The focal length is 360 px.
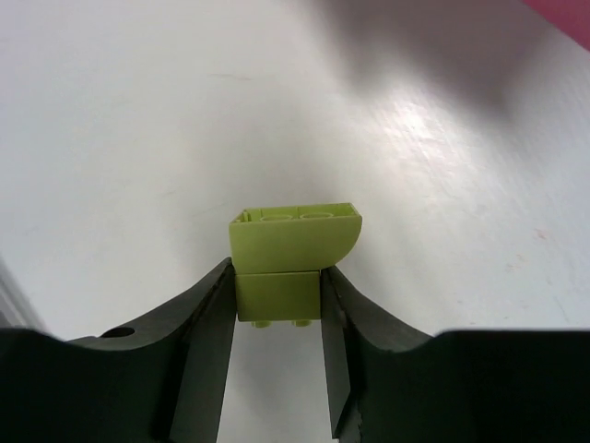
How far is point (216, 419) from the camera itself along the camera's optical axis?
10.5 cm

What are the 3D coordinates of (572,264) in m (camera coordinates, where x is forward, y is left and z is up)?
(0.178, -0.139, -0.019)

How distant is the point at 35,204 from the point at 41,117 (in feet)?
0.178

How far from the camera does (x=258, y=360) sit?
0.719ft

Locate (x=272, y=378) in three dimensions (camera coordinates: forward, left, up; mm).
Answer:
(220, 14, -93)

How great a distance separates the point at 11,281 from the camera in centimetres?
24.2

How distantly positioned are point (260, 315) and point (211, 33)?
0.147 metres

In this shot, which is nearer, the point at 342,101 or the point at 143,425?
the point at 143,425

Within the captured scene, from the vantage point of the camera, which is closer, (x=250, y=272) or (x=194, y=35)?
(x=250, y=272)

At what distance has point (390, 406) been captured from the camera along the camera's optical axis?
5.3cm

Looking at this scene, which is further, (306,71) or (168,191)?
(168,191)

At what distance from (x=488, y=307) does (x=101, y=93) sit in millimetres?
244

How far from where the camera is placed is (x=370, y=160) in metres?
0.186

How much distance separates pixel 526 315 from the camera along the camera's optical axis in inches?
7.35

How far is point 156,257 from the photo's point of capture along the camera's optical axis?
0.218 m

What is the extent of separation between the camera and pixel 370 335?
7.3 centimetres

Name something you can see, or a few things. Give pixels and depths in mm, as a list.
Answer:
- lime-yellow lego (293, 249): 128 mm

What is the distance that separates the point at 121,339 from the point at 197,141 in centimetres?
14.9
